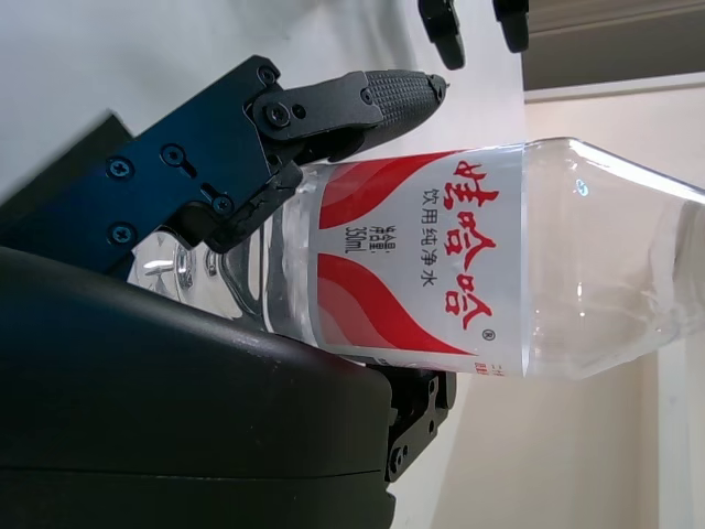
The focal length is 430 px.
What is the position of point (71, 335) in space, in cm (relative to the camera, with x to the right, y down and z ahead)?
(-3.3, 0.8, 4.9)

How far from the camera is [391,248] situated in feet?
0.30

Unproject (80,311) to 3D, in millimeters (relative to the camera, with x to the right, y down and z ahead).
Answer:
(-33, 5, 50)

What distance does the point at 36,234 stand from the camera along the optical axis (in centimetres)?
6.2

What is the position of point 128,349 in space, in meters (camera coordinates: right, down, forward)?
(-0.029, 0.010, 0.053)

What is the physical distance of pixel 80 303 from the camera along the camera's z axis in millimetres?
51

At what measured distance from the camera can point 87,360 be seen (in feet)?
0.16

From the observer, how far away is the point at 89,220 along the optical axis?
0.07 m

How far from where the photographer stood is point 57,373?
0.157 feet

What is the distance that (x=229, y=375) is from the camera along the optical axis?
0.201ft

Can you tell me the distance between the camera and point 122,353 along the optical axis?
2.07 inches

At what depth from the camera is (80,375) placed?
0.162ft
